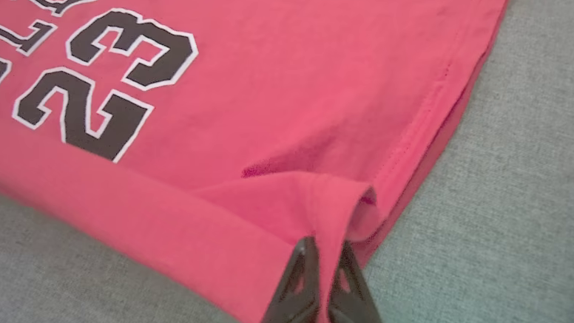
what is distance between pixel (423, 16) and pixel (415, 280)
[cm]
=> 14.4 centimeters
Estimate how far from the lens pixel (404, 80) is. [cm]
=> 18.1 centimeters
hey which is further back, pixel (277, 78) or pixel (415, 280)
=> Pixel (277, 78)
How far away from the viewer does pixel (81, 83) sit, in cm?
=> 21.3 centimeters
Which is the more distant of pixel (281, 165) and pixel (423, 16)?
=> Pixel (423, 16)
